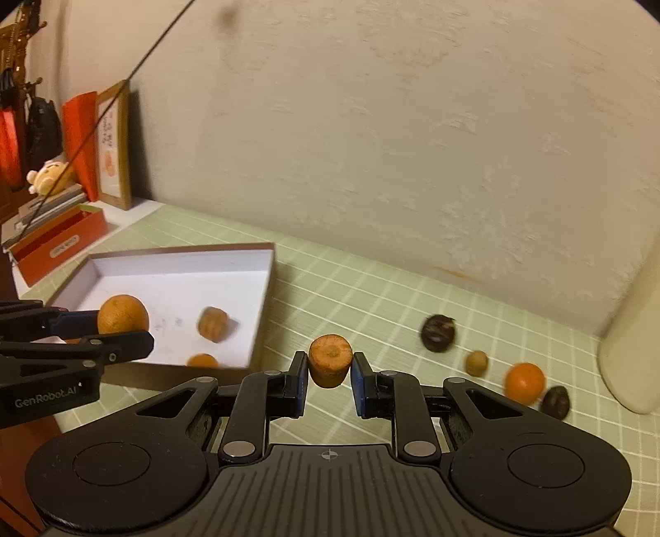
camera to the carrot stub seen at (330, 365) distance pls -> about 13.1 cm
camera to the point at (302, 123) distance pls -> about 41.5 cm
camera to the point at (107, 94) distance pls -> about 57.1 cm
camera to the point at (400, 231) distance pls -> about 42.7 cm
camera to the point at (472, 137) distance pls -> about 30.8 cm
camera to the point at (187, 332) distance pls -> about 33.0 cm
